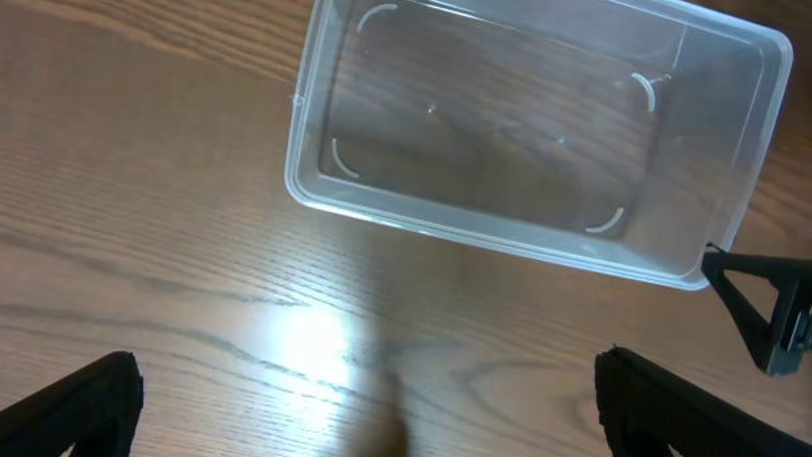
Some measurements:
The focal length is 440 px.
Along the direction of approach, how far does the container at (536, 113) lie ahead of the tips? [cm] Digits only. Answer: 31.9
How far left/right must the TCP travel to sit in line with the container at (536, 113)? [cm] Digits only. Positive means right. Answer: 13.5
